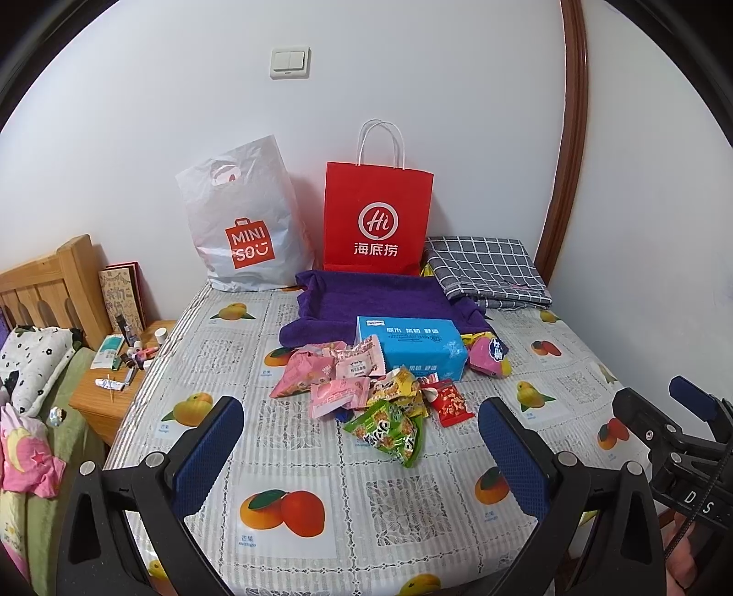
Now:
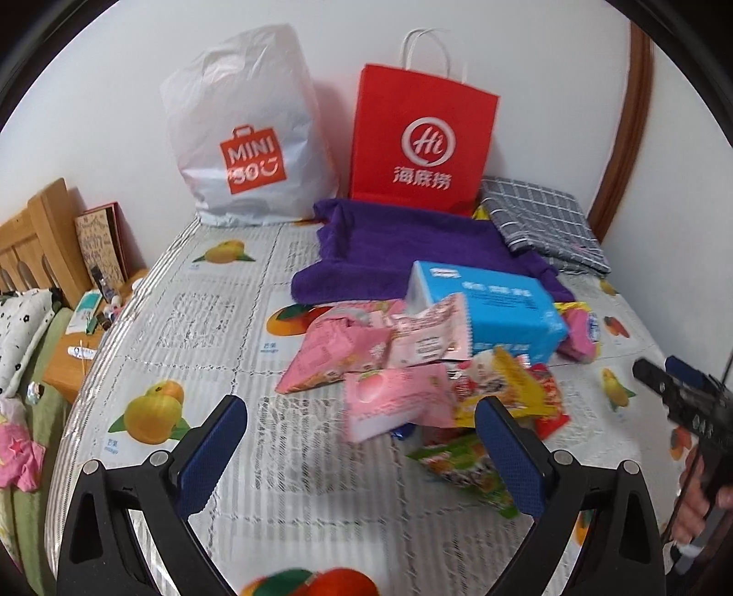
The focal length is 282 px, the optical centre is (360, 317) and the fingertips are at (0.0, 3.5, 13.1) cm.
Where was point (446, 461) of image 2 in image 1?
[363, 429]
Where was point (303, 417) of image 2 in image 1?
[285, 411]
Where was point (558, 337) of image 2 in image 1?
[460, 359]
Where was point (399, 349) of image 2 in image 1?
[340, 369]
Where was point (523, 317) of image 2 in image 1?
[429, 347]
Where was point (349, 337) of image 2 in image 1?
[310, 362]
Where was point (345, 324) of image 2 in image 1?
[308, 355]
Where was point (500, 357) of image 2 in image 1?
[399, 371]
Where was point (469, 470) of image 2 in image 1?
[374, 432]
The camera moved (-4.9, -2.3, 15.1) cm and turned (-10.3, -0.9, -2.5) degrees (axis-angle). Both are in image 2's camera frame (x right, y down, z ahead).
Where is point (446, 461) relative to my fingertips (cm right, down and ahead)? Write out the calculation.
Same point in image 1: (363, 429)
Lens distortion: too large to triangulate
Depth ≈ 15.3 cm
Right of the camera ≈ 5.3 cm
Down from the camera ≈ 8.9 cm
Offset = (right, down, depth) - fingertips = (5.3, 8.9, 15.3) - (0.0, 3.5, 13.1) = (5.3, 5.4, 2.2) cm
Would closing now pinch that exact spot? no
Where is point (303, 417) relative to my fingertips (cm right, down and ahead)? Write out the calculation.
Same point in image 1: (285, 411)
Lens distortion: small
With the camera's turn undone = (285, 411) rotated by (10.3, 0.9, 2.5) degrees = (290, 354)
Disparity in y = 354 - 417 = -63 px
Pixels from centre = 354 - 317 = 37 px
Depth = (focal length × move down - pixels from centre × move ahead) / disparity = (282 × (-2.3) - 37 × 15.1) / (-63) = (-648.6 - 558.7) / (-63) = -1207.3 / (-63) = 19.2 cm
Right of the camera ≈ -4.2 cm
Down from the camera ≈ 7.2 cm
Offset = (right, down, depth) - fingertips = (-4.2, 7.2, 19.2) - (0.0, 3.5, 13.1) = (-4.2, 3.7, 6.1) cm
Would closing now pinch that exact spot? no
